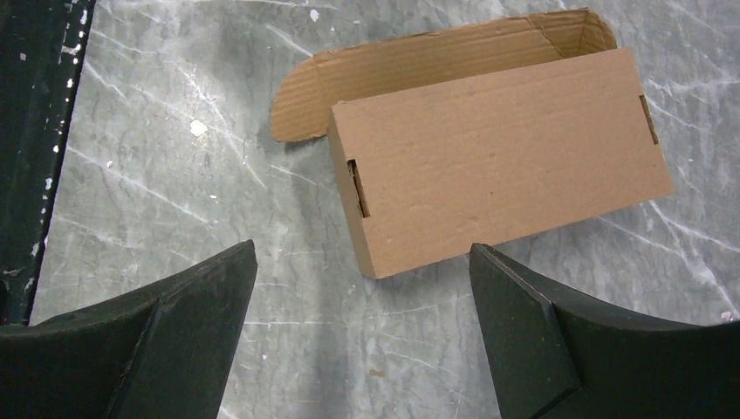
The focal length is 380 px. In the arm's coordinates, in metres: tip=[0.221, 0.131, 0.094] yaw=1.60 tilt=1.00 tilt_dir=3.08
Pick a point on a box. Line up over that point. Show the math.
Box: at (484, 120)
Going straight down, the gripper lands at: (348, 254)
Offset right in the picture ~ 0.069 m
Offset up in the picture ~ 0.072 m
Picture right, in the arm's axes = (cos(yaw), sin(yaw)) = (cos(1.60), sin(1.60)) = (-0.029, 1.000)
Picture up, in the arm's axes = (-sin(yaw), cos(yaw)) = (-1.000, -0.029)
Move = offset right * picture right + offset up * picture up = 0.069 * (-0.029, 1.000) + 0.072 * (-1.000, -0.029) = (-0.074, 0.067) m
Goal = tip + move = (0.221, 0.131) + (-0.074, 0.067) = (0.147, 0.198) m
Distance to move = sqrt((-0.074)**2 + 0.067**2) = 0.100 m
Lined up to begin with (within 0.02 m)? 0.100 >= 0.02, so no
